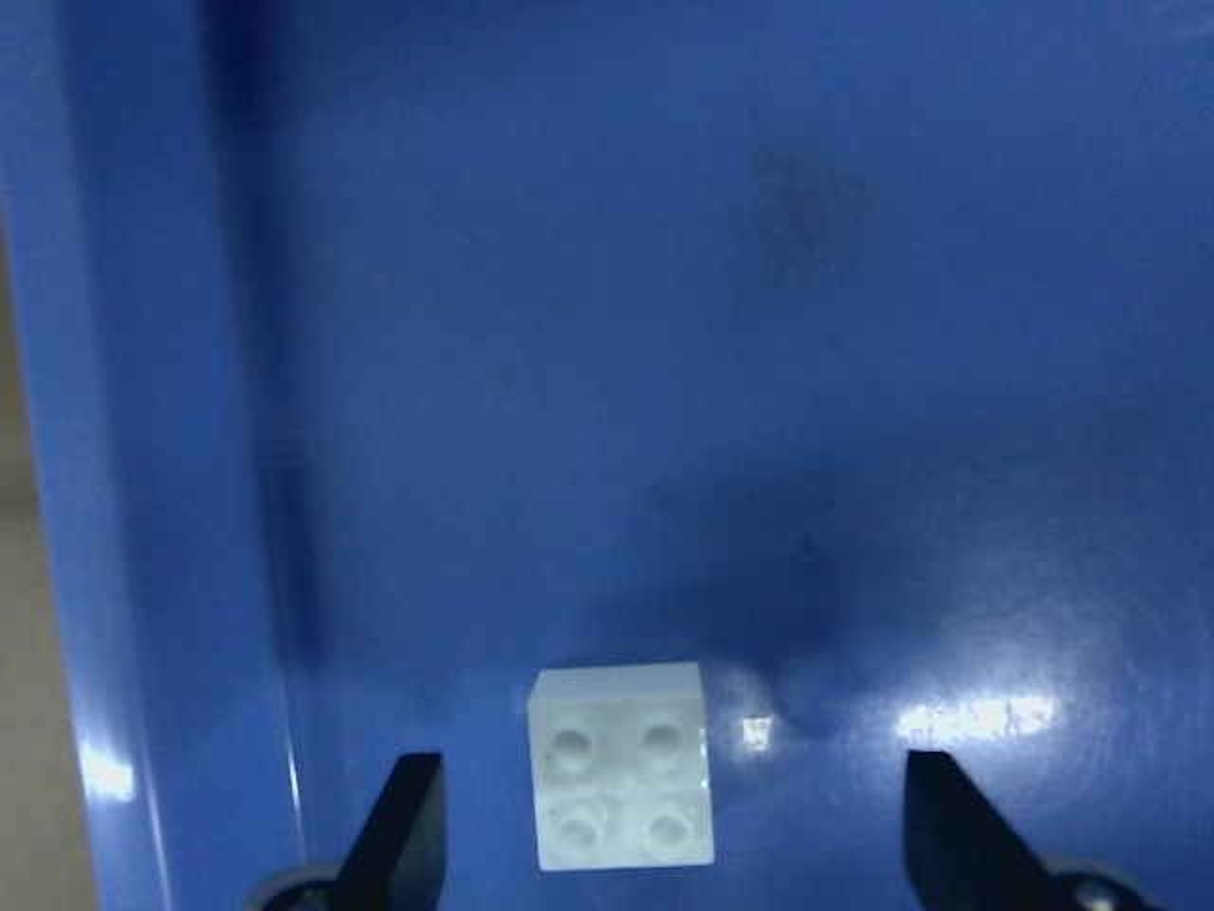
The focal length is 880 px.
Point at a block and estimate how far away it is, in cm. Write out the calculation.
Location: (617, 731)
Endpoints: (613, 667), (626, 866)
Size in pixels = √((626 - 613)² + (866 - 667)²) = 199 px
Actual size ≈ 3.5 cm
Distance = focal length · actual size / size in pixels = 880 · 3.5 / 199 = 15.5 cm
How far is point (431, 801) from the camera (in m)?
0.135
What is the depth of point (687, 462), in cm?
17.2
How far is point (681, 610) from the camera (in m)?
0.174
